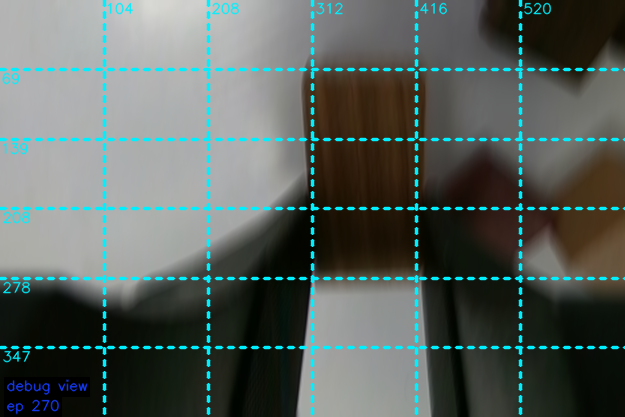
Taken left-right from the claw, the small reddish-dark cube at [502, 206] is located 0.039 m right.
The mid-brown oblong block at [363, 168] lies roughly 0.022 m from the fingertips.
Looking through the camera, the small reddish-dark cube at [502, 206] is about 0.149 m away.
